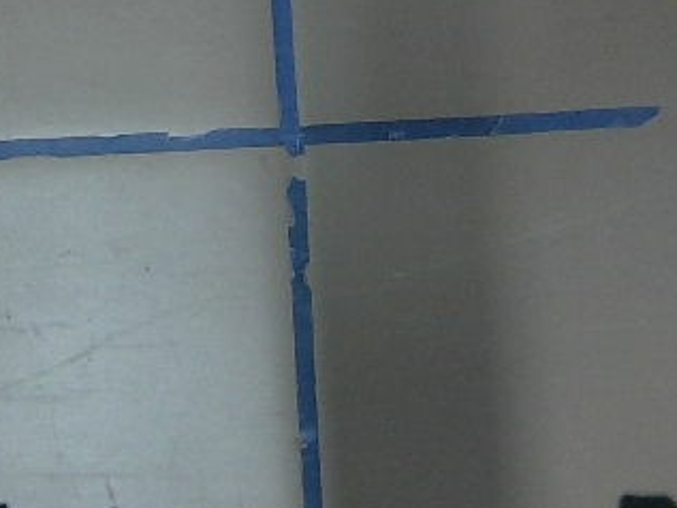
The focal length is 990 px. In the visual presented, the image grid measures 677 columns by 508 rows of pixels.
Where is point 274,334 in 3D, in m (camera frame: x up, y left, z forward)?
(-0.041, 0.033, 0.518)

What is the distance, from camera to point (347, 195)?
1.673 feet

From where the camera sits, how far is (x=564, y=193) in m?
0.52

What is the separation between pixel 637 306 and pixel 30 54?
336mm

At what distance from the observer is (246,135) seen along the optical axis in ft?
1.64

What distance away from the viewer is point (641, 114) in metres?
0.52

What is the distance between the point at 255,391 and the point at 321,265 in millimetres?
74

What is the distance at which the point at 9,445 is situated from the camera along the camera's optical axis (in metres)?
0.51

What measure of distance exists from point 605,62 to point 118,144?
25.0 cm

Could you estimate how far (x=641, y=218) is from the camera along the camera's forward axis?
52.6 cm

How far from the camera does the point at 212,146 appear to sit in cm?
49.9

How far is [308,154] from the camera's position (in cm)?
50.5

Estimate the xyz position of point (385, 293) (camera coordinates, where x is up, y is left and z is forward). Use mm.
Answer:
(-20, -24, 520)

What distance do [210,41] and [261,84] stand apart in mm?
34

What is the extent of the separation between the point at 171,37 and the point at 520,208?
0.20 metres

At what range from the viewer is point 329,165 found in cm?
50.7

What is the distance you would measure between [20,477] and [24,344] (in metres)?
0.07

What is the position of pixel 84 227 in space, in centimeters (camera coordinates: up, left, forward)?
(1.3, 13.0, 50.0)
